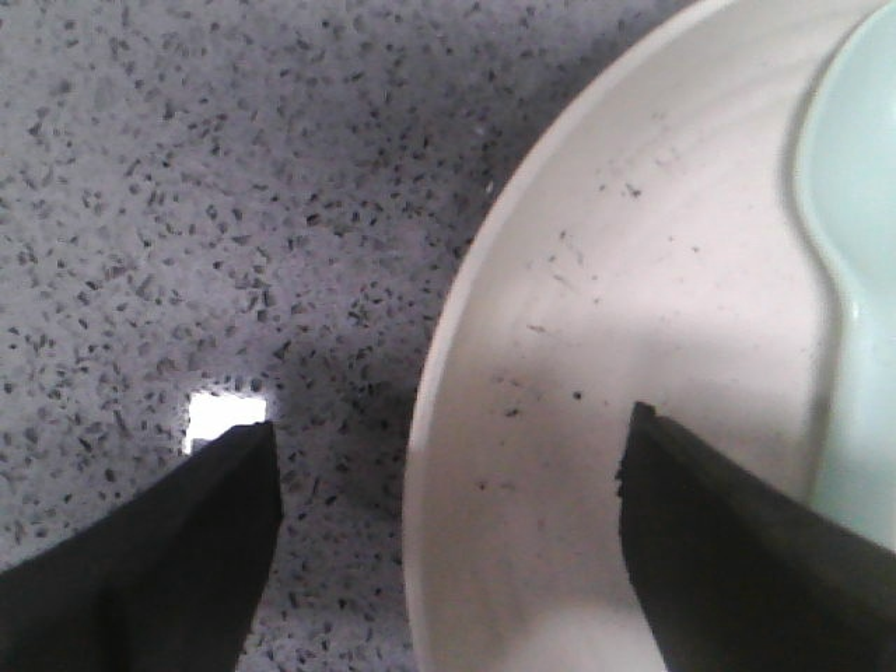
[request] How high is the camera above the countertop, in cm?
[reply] The camera is at 13.8 cm.
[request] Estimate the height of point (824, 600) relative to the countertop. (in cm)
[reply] It's 7.1 cm up.
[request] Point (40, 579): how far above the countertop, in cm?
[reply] It's 7.1 cm up.
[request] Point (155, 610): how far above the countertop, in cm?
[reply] Its height is 6.5 cm.
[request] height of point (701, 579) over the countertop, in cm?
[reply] Its height is 4.8 cm.
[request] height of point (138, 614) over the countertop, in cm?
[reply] It's 6.8 cm up.
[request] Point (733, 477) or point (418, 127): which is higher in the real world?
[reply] Point (733, 477) is higher.
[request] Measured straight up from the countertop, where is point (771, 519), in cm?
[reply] It's 5.8 cm up.
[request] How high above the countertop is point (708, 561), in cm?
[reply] It's 5.0 cm up.
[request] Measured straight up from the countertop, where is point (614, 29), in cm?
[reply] Its height is 0.0 cm.
